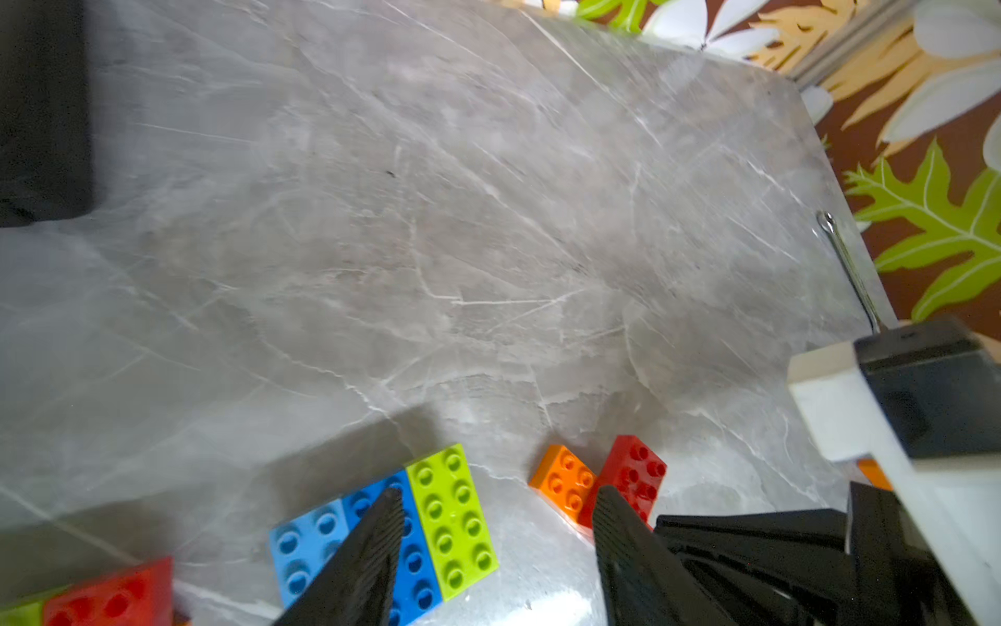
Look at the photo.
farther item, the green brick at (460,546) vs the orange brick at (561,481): orange brick
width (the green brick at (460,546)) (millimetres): 32
